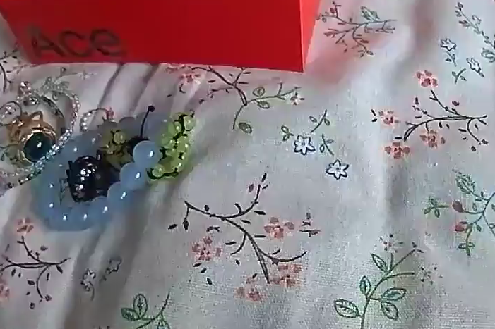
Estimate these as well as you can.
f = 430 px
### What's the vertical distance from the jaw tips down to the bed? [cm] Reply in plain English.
To bring its tips level with the bed, the hand must descend 2.2 centimetres.

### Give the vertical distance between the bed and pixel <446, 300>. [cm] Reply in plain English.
Pixel <446, 300> is 0.0 centimetres above the bed.

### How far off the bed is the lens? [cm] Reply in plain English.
The lens's height over the bed is 15.3 centimetres.

